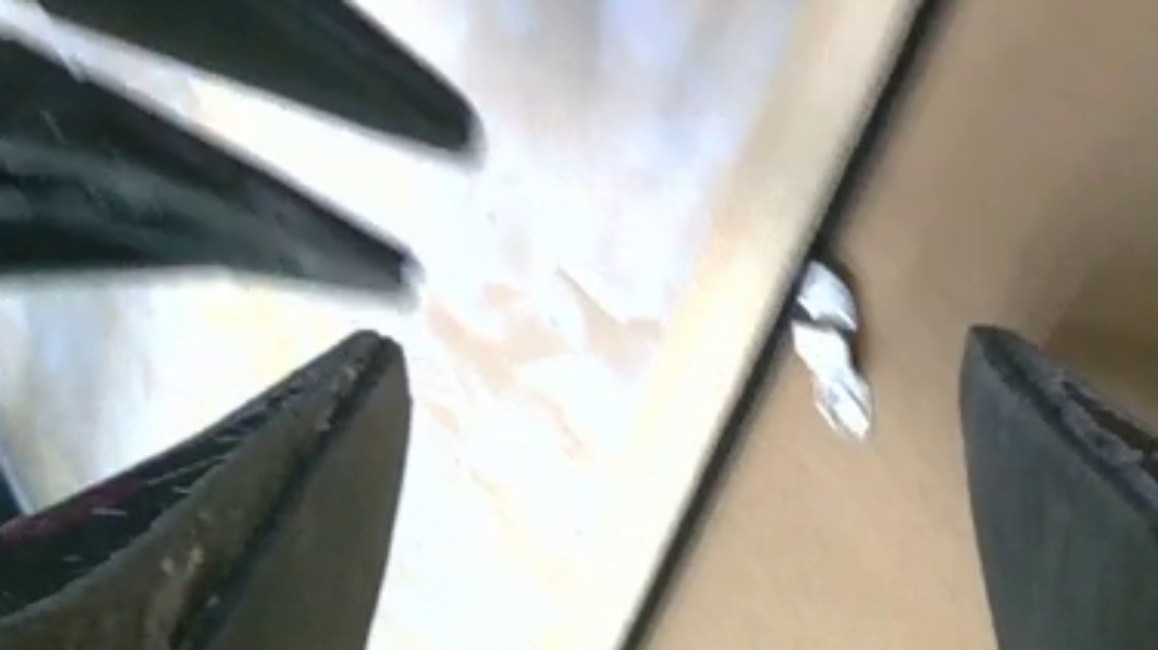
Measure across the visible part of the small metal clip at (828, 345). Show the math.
Real span ≈ 2.6 cm
Edge pixels: (817, 262), (840, 436)
Span in pixels = √((840 − 817)² + (436 − 262)²) = 176 px
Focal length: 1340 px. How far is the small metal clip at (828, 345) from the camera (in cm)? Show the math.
Depth = focal length × real span ÷ span in pixels = 1340 × 2.6 ÷ 176 = 19.8 cm
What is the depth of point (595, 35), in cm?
21.7
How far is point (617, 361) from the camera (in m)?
0.230
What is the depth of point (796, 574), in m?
0.208
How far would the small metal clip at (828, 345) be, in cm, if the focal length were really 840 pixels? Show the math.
Depth = focal length × real span ÷ span in pixels = 840 × 2.6 ÷ 176 = 12.4 cm
